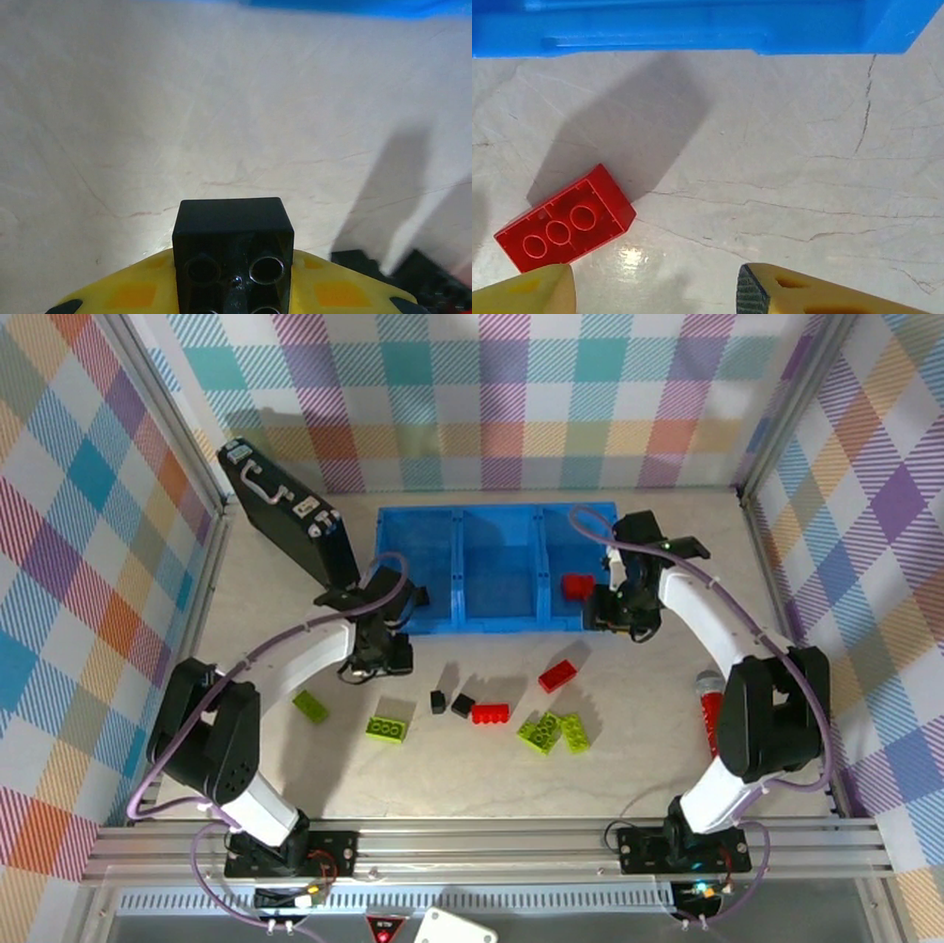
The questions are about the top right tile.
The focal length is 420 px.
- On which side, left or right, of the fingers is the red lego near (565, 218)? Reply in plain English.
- In the photo, the red lego near (565, 218) is found to the left of the gripper.
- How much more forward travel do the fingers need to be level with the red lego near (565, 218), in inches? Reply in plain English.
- Along where the gripper points, the separation between its tips and the red lego near (565, 218) is 3.7 in.
